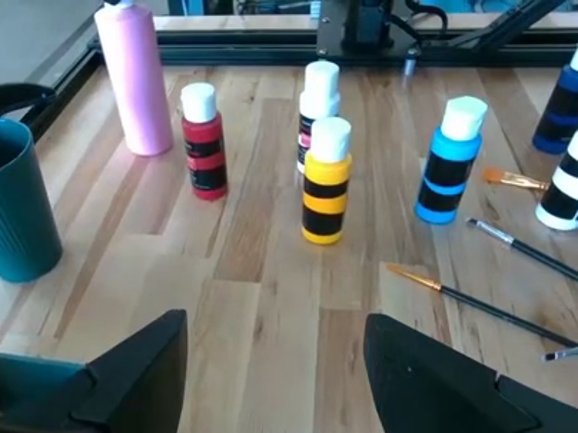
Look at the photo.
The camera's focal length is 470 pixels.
1. Turned a quarter turn counterclockwise, would the pink bottle at (x=126, y=29) sit above the yellow bottle at (x=326, y=177) in the picture?
no
2. After mirroring the image top-to-bottom, which would appear higher, the yellow bottle at (x=326, y=177) or the pink bottle at (x=126, y=29)?
the yellow bottle
3. Which half of the frame is the worse place to drop a tool that must not touch the pink bottle at (x=126, y=29), right or left?
left
